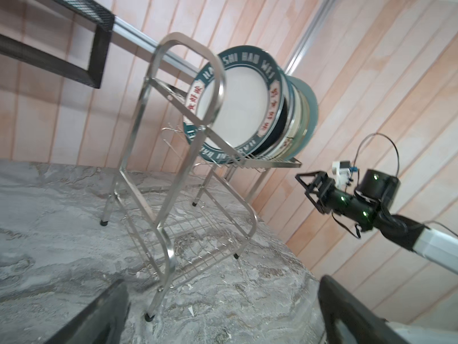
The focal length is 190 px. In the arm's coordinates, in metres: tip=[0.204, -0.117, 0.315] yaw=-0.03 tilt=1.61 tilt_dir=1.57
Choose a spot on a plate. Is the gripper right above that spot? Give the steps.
Plate: at (248, 117)
Where the gripper would land: below the picture
Gap right in the picture ≈ 0.028 m
Gap up in the picture ≈ 0.290 m
Picture right, in the arm's axes = (cos(yaw), sin(yaw)) = (cos(-0.03), sin(-0.03)) = (1.000, -0.030)
Picture up, in the arm's axes = (-sin(yaw), cos(yaw)) = (0.030, 1.000)
Move = gap right · picture right + gap up · picture up = 0.028 · (1.000, -0.030) + 0.290 · (0.030, 1.000) = (0.037, 0.289) m
Target = tip + move = (0.204, -0.117) + (0.037, 0.289) = (0.241, 0.172) m
Length of the move = √(0.037² + 0.289²) = 0.291 m
Lined up (within 0.02 m)? 0.291 ≥ 0.02, so no
